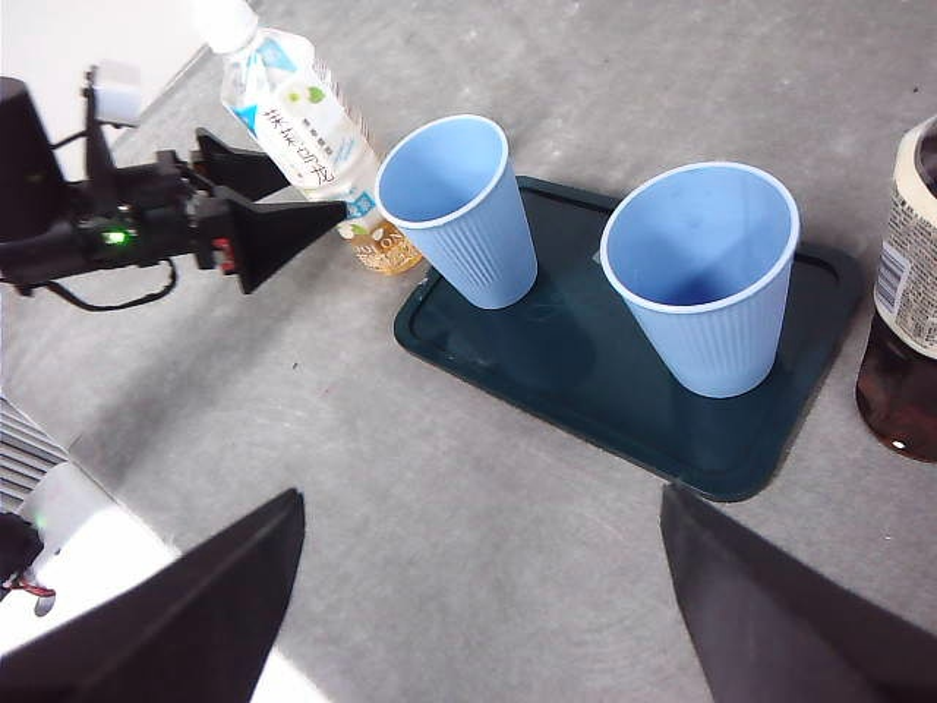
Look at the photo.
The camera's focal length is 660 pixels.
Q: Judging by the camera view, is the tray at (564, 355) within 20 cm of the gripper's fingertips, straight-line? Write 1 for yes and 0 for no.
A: 0
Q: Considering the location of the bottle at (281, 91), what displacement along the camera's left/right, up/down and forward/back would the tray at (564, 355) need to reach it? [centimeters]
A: 16.7 cm left / 15.3 cm up / 3.1 cm back
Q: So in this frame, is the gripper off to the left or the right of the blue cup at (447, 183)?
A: Right
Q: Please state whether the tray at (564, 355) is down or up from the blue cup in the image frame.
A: Down
